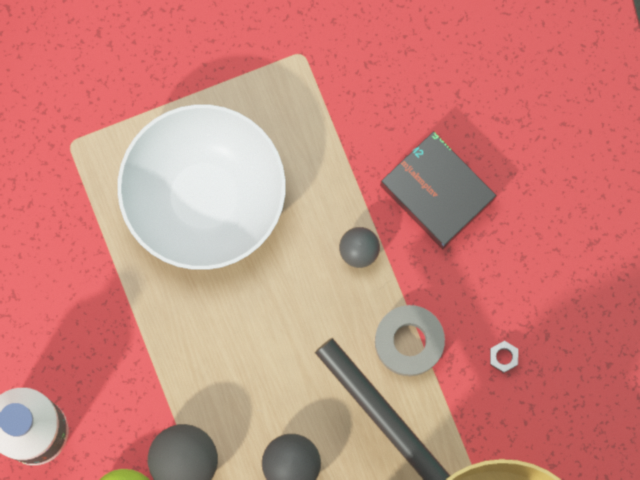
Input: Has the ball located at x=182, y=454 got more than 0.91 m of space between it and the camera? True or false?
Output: true
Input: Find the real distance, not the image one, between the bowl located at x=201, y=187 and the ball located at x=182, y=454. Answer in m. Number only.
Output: 0.27
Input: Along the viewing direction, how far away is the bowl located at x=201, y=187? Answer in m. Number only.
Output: 2.18
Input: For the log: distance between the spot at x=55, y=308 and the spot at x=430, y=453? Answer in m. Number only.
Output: 0.40
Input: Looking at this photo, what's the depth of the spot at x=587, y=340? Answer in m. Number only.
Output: 2.16
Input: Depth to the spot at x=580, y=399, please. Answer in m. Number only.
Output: 2.15
